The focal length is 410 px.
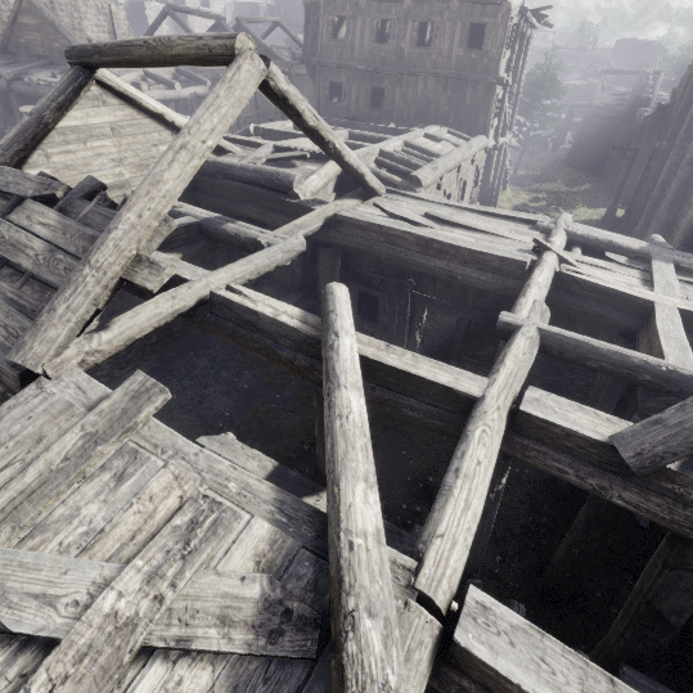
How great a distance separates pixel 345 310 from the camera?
5456 mm

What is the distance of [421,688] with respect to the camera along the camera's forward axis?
278 centimetres

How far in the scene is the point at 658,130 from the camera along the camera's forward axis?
87.8 ft

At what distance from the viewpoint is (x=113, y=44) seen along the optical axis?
24.4 feet

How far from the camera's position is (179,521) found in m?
3.41

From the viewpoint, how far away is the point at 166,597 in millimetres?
3040

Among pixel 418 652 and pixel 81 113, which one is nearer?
pixel 418 652

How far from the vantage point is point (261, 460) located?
7.59m

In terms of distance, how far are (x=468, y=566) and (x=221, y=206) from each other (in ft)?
32.5

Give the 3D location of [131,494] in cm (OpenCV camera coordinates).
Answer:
(-184, 126, 371)

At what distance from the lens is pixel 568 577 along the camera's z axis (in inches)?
299

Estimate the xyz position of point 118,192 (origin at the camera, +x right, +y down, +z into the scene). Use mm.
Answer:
(-5248, -3596, 9667)

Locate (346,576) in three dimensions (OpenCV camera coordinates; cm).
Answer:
(1, 151, 278)

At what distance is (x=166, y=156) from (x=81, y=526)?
4385 millimetres

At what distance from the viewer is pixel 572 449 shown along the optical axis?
446 centimetres

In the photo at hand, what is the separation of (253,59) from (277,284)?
20.3 feet

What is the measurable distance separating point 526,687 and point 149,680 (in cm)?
242

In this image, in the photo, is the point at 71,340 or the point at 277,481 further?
the point at 277,481

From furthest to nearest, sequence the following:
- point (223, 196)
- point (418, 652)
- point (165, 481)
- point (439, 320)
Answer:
point (439, 320) > point (223, 196) > point (165, 481) > point (418, 652)

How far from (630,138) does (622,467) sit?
3719 cm

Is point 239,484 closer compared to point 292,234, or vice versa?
point 239,484

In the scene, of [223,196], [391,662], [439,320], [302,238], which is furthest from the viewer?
[439,320]

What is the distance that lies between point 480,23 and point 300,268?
16758mm
